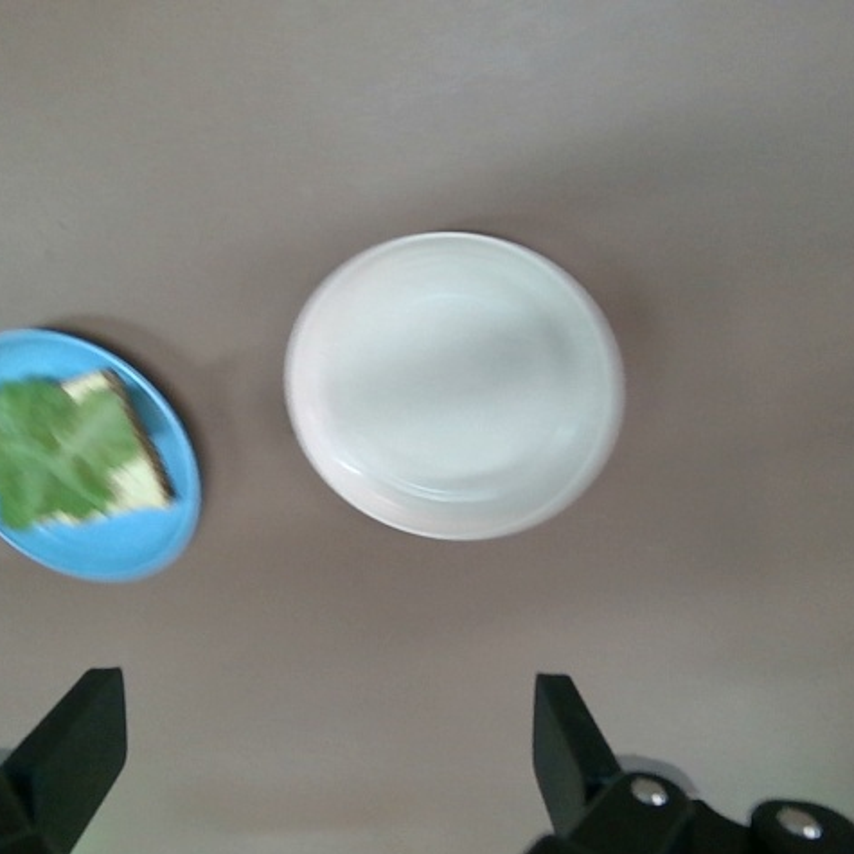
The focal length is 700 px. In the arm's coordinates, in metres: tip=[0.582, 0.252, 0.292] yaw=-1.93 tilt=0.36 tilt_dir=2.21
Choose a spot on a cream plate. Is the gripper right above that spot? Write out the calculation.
Cream plate: at (453, 387)
Going straight down, the gripper lands at: (453, 345)
Offset right in the image ~ 0.001 m
Offset up in the image ~ -0.028 m
Image right, in the arm's axes = (cos(yaw), sin(yaw)) = (cos(-1.93), sin(-1.93)) = (-0.352, -0.936)
Image up, in the arm's axes = (-sin(yaw), cos(yaw)) = (0.936, -0.352)
Move = offset right * image right + offset up * image up = 0.001 * (-0.352, -0.936) + (-0.028) * (0.936, -0.352) = (-0.027, 0.009) m
Goal = tip + move = (0.582, 0.252) + (-0.027, 0.009) = (0.555, 0.261) m
Length of the move = sqrt((-0.027)**2 + 0.009**2) = 0.028 m
Lined up (within 0.02 m)? 0.028 >= 0.02, so no
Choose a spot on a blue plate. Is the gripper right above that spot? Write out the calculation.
Blue plate: at (71, 547)
Going straight down, the gripper lands at: (453, 345)
Offset right in the image ~ -0.285 m
Offset up in the image ~ -0.170 m
Image right, in the arm's axes = (cos(yaw), sin(yaw)) = (cos(-1.93), sin(-1.93)) = (-0.352, -0.936)
Image up, in the arm's axes = (-sin(yaw), cos(yaw)) = (0.936, -0.352)
Move = offset right * image right + offset up * image up = -0.285 * (-0.352, -0.936) + (-0.170) * (0.936, -0.352) = (-0.059, 0.327) m
Goal = tip + move = (0.582, 0.252) + (-0.059, 0.327) = (0.523, 0.579) m
Length of the move = sqrt((-0.059)**2 + 0.327**2) = 0.332 m
Lined up (within 0.02 m)? 0.332 >= 0.02, so no
